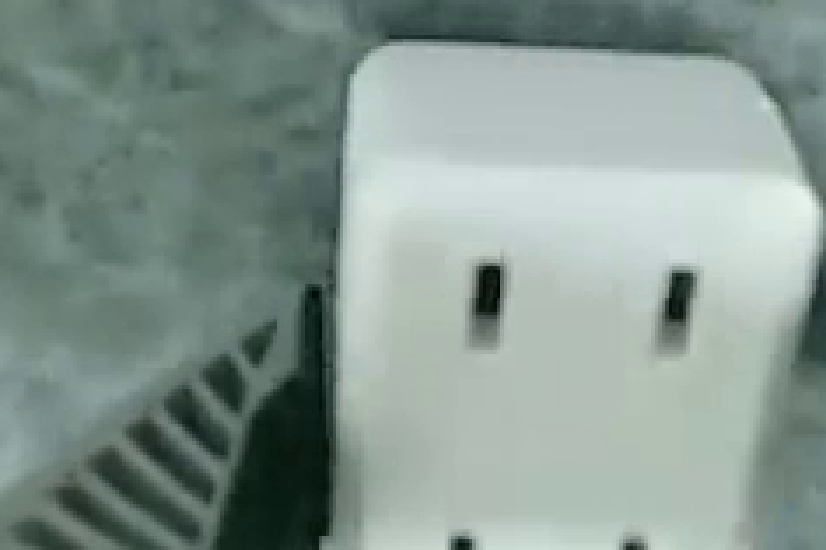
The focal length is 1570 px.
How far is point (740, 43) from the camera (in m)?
0.12
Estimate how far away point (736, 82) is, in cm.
11.1
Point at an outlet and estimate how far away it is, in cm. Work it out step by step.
Location: (575, 229)
Endpoints: (333, 389), (767, 407)
Apparent size = sqrt((767 - 333)^2 + (407 - 389)^2) = 434 px
Actual size ≈ 2.9 cm
Depth = focal length * actual size / apparent size = 1570 * 2.9 / 434 = 10.5 cm
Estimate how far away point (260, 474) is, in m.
0.11
